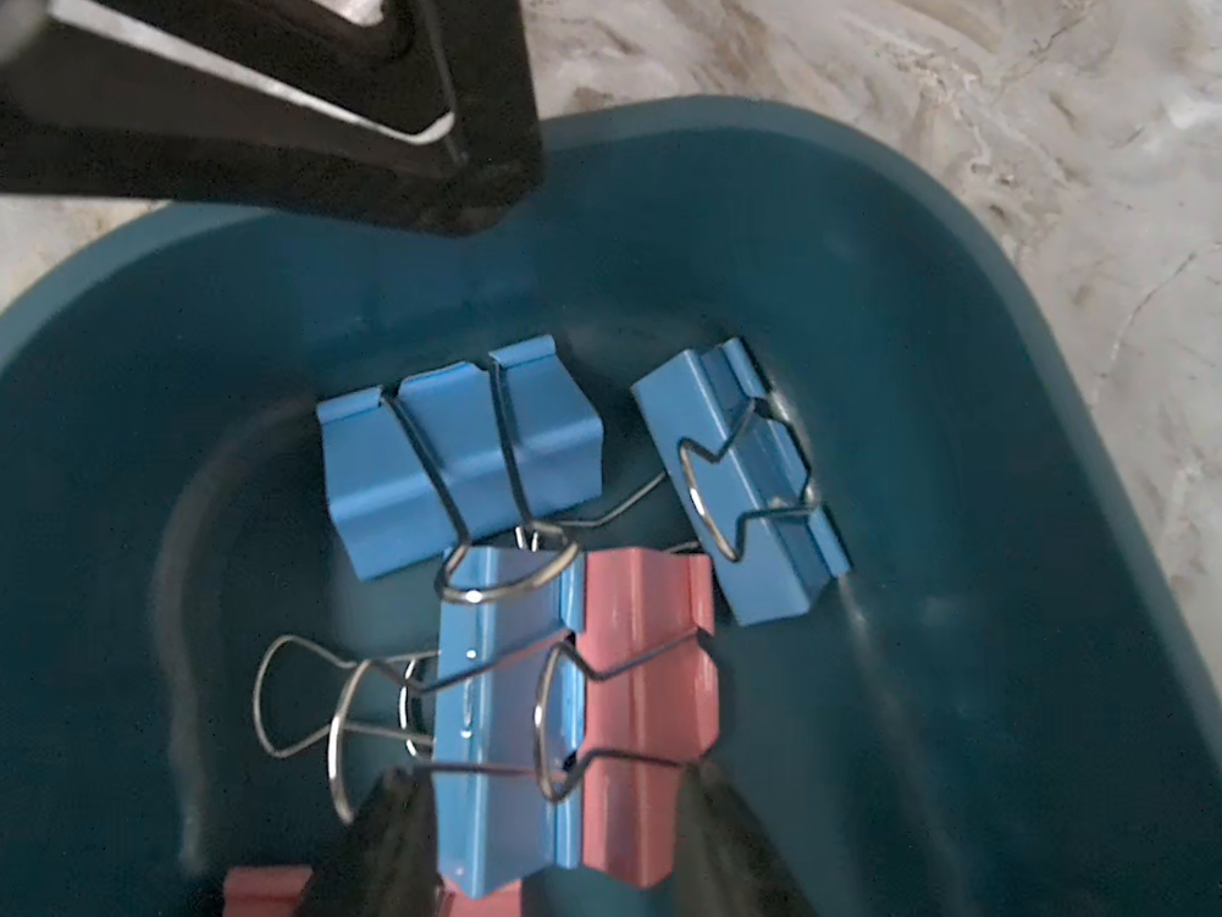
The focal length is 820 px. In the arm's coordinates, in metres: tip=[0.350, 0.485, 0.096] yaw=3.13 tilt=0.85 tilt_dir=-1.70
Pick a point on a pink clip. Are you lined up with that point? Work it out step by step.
Pink clip: at (651, 713)
Where the gripper would land if lowered straight down: (523, 771)
Error right in the image: about 0.022 m
Error up in the image: about 0.009 m
Image right, in the arm's axes = (cos(yaw), sin(yaw)) = (cos(3.13), sin(3.13)) = (-1.000, 0.012)
Image up, in the arm's axes = (-sin(yaw), cos(yaw)) = (-0.012, -1.000)
Move = error right * image right + error up * image up = 0.022 * (-1.000, 0.012) + 0.009 * (-0.012, -1.000) = (-0.022, -0.009) m
New position = tip + move = (0.350, 0.485) + (-0.022, -0.009) = (0.328, 0.476) m
Distance to move = sqrt((-0.022)^2 + (-0.009)^2) = 0.024 m
Lined up (within 0.02 m)? 0.024 >= 0.02, so no
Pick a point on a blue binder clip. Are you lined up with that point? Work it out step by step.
Blue binder clip: at (733, 458)
Where the gripper would land if lowered straight down: (523, 771)
Error right in the image: about 0.040 m
Error up in the image: about 0.052 m
Image right, in the arm's axes = (cos(yaw), sin(yaw)) = (cos(3.13), sin(3.13)) = (-1.000, 0.012)
Image up, in the arm's axes = (-sin(yaw), cos(yaw)) = (-0.012, -1.000)
Move = error right * image right + error up * image up = 0.040 * (-1.000, 0.012) + 0.052 * (-0.012, -1.000) = (-0.041, -0.052) m
New position = tip + move = (0.350, 0.485) + (-0.041, -0.052) = (0.309, 0.433) m
Distance to move = sqrt((-0.041)^2 + (-0.052)^2) = 0.066 m
Lined up (within 0.02 m)? 0.066 >= 0.02, so no
